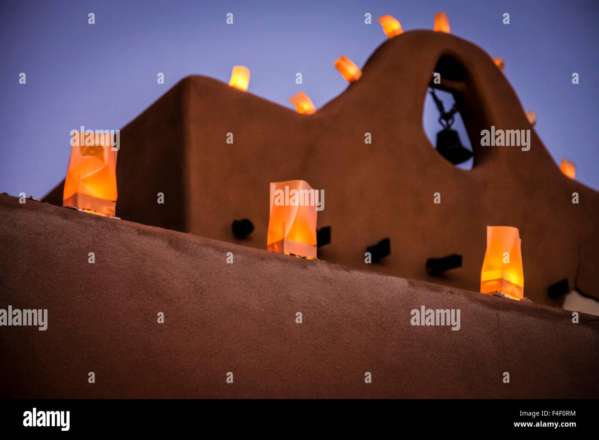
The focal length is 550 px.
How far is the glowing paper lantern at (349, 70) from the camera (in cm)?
546.9
